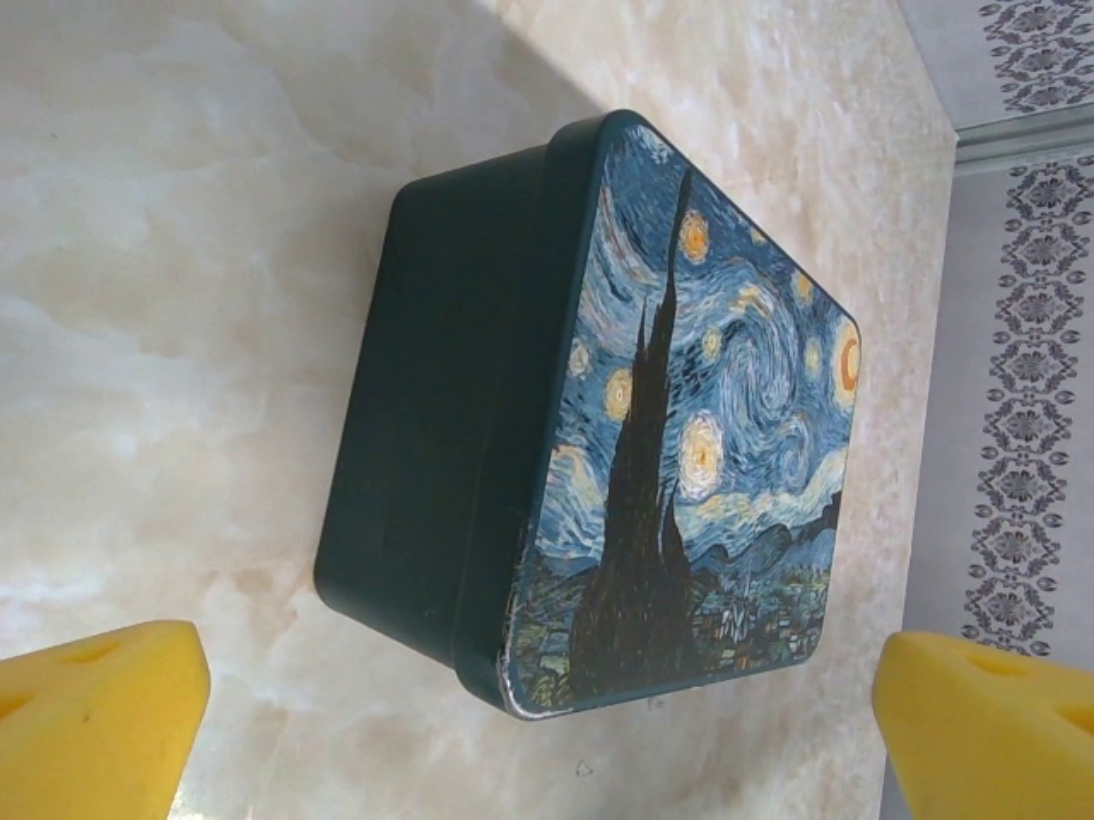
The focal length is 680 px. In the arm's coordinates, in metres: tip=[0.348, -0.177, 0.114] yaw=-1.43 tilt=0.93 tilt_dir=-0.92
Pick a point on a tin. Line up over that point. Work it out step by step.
Tin: pixel (684, 429)
Spot straight below the gripper: (220, 543)
Offset right in the picture ≈ 0.080 m
Offset up in the picture ≈ 0.027 m
Picture right, in the arm's axes = (cos(yaw), sin(yaw)) = (cos(-1.43), sin(-1.43)) = (0.140, -0.990)
Picture up, in the arm's axes = (-sin(yaw), cos(yaw)) = (0.990, 0.140)
Move = offset right × picture right + offset up × picture up = 0.080 × (0.140, -0.990) + 0.027 × (0.990, 0.140) = (0.038, -0.075) m
Goal = tip + move = (0.348, -0.177) + (0.038, -0.075) = (0.386, -0.252) m
Length of the move = √(0.038² + (-0.075)²) = 0.084 m
Already lined up (within 0.02 m)? 0.084 ≥ 0.02, so no
